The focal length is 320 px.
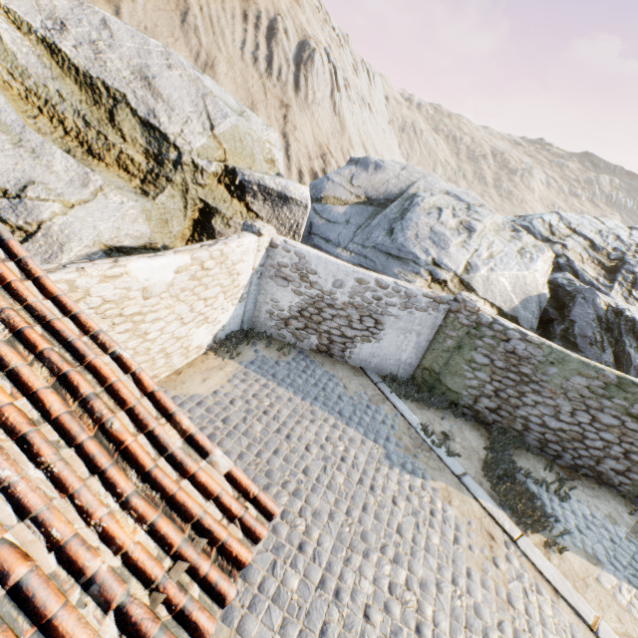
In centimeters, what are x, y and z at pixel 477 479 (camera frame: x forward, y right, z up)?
(746, 369, -376)

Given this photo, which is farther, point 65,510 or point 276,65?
point 276,65

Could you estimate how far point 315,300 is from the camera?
9.26 metres

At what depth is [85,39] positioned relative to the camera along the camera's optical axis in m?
8.04

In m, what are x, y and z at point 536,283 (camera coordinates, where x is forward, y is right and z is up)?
(10.78, 7.36, 1.20)

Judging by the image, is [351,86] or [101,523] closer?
[101,523]

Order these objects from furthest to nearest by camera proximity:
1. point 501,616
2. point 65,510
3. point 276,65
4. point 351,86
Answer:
point 351,86 → point 276,65 → point 501,616 → point 65,510

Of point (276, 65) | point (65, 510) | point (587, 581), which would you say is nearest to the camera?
point (65, 510)

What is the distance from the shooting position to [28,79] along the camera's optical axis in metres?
7.21

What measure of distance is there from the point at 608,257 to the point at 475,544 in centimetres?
1537

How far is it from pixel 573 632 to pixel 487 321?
19.5ft

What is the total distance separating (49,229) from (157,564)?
617 cm

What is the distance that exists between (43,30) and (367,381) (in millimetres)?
11857

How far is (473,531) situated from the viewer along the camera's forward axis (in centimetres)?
627

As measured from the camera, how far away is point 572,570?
6.19m

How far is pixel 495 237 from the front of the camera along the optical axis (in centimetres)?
1142

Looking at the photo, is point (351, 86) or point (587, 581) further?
point (351, 86)

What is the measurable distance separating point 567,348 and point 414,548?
8144mm

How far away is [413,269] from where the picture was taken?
9.68 metres

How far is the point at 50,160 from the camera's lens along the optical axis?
6.27 meters

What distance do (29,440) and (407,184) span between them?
14.6 meters

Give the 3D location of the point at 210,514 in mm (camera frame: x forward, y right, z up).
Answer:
(2156, -731, -1324)

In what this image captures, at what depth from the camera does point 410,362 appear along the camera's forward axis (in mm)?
9641
